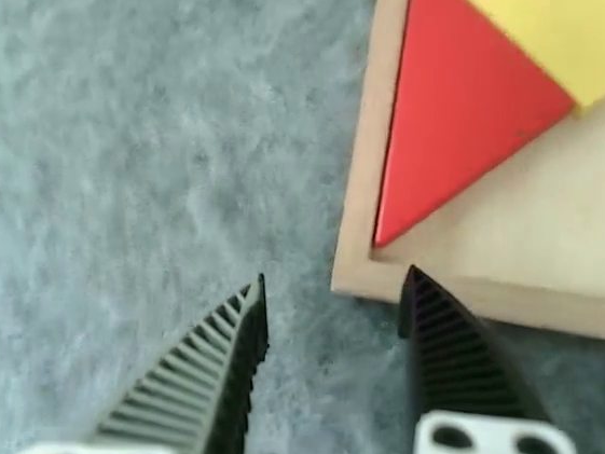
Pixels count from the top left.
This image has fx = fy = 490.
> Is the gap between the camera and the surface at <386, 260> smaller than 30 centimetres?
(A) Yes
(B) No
A
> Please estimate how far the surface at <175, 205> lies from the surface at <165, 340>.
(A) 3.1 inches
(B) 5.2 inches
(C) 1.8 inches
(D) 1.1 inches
C
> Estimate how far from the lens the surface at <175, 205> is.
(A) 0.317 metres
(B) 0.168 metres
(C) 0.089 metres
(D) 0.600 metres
B
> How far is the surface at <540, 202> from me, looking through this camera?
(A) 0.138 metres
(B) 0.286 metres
A
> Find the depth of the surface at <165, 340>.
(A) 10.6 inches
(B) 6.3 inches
B
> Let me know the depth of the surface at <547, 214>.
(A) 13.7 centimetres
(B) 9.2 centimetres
A
